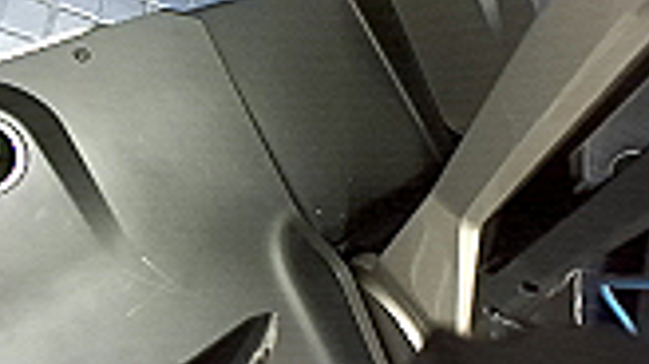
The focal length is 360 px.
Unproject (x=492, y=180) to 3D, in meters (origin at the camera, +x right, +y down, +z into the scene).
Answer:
(0.085, -0.001, 0.181)

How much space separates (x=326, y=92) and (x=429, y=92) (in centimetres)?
11.7

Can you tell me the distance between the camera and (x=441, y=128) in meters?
0.409

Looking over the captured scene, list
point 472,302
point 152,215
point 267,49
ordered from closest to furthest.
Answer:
point 472,302
point 152,215
point 267,49

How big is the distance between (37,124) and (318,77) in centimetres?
24.6

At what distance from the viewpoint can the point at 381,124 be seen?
398 millimetres

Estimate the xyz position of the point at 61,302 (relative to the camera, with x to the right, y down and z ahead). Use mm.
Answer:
(-177, 81, 234)

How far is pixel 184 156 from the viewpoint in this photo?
277 mm

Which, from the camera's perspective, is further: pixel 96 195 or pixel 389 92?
pixel 389 92

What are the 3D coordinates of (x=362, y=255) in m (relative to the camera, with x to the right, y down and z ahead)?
(0.032, 0.063, 0.307)

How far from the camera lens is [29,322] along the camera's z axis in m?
0.226

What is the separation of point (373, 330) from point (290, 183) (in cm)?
15.1

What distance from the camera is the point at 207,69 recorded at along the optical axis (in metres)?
0.293

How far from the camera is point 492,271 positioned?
0.680ft

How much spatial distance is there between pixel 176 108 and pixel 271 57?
0.418 feet

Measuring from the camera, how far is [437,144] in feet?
1.375

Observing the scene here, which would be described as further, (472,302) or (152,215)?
(152,215)

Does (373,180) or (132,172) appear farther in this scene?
(373,180)

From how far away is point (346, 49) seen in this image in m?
0.398

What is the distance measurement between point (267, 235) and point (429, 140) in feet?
0.759

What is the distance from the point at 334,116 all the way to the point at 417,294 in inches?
8.10

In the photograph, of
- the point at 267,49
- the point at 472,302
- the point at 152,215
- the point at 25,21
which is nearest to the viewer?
the point at 472,302

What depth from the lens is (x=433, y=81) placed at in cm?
40.0
